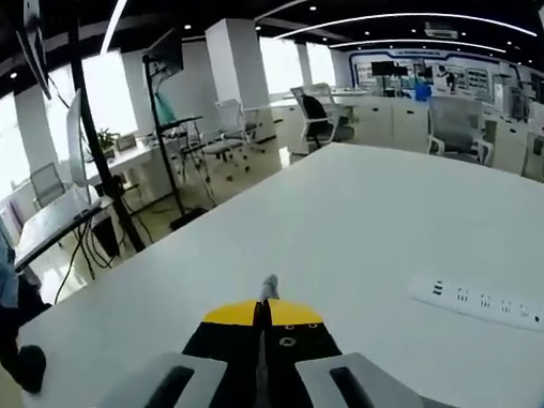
<question>Verify: pixel column 299, row 137 has smaller depth from the camera than pixel column 247, row 258. Yes or no?</question>
<answer>No</answer>
<question>Verify: pixel column 269, row 171 has smaller depth from the camera than pixel column 240, row 333. Yes or no?</question>
<answer>No</answer>
<question>Verify: pixel column 289, row 81 has smaller depth from the camera than pixel column 262, row 169. Yes or no?</question>
<answer>No</answer>
<question>Please verify whether the lens is less than 1 m from pixel column 289, row 161. Yes or no?</question>
<answer>No</answer>
<question>I'd like to know the distance between pixel column 289, row 161 and pixel column 262, row 169. Answer in metres.</question>
<answer>About 0.41 m</answer>
<question>How distant is pixel column 269, row 171 from pixel column 247, row 258 in metres?</question>
<answer>About 2.48 m</answer>
